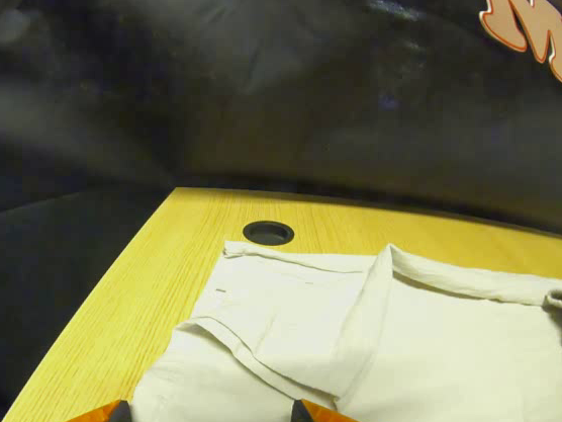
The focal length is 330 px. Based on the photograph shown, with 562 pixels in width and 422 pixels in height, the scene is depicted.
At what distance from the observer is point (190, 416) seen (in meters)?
0.121

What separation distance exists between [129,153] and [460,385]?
451 mm

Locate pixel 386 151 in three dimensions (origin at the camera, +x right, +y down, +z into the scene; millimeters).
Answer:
(143, -95, 416)

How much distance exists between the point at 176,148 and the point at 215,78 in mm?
119

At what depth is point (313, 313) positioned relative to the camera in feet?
0.701

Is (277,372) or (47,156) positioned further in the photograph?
(47,156)

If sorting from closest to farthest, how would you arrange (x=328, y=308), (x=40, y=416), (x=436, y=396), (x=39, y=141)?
(x=40, y=416)
(x=436, y=396)
(x=328, y=308)
(x=39, y=141)

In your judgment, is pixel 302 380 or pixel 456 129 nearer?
pixel 302 380

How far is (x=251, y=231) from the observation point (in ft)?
1.148

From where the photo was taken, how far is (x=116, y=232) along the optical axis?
17.10 inches

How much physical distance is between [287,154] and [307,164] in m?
0.031

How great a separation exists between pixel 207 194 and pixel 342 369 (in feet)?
1.110

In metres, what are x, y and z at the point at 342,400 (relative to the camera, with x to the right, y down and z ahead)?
(0.038, 0.111, 0.144)

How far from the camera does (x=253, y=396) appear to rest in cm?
14.1

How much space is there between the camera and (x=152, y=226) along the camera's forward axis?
341mm

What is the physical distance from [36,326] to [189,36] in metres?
0.485

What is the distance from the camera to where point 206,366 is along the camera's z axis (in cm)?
15.4

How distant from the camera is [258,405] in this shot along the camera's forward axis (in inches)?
5.33

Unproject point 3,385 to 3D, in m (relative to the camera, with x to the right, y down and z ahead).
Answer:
(-0.398, 0.272, 0.271)

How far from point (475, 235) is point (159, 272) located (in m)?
0.438

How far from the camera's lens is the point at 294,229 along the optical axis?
36.8cm

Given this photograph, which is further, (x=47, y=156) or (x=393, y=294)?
(x=47, y=156)

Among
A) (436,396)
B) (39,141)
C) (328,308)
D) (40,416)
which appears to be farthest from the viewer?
(39,141)
